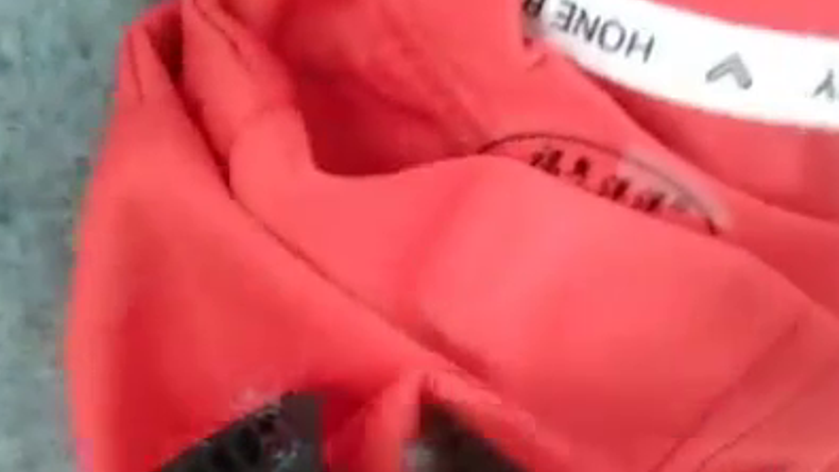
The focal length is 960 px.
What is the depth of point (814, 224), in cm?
14.0
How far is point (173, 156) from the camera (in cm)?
13.0
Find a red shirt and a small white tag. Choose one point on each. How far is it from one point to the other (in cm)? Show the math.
Red shirt: at (617, 226), depth: about 13.3 cm
Small white tag: at (759, 75), depth: about 13.4 cm
Difference in the image plane: about 2.9 cm
Depth difference = 13.4 - 13.3 = 0.1 cm
Straight-line distance = sqrt(difference in the image plane^2 + depth difference^2) = sqrt(2.9^2 + 0.1^2) = 2.9 cm
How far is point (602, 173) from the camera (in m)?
0.137
